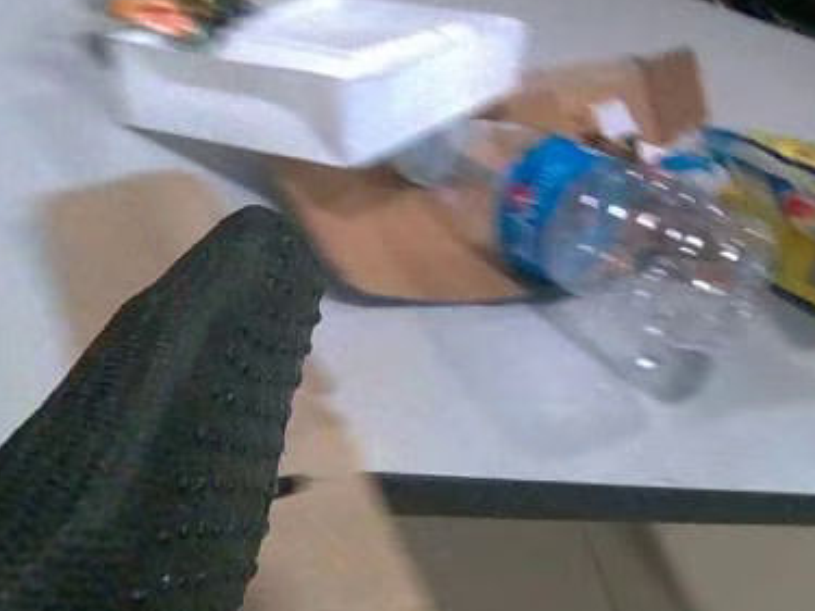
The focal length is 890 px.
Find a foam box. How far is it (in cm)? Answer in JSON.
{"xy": [335, 81], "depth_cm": 27.3}
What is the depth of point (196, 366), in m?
0.069
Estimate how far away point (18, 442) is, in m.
0.062
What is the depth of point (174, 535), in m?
0.064
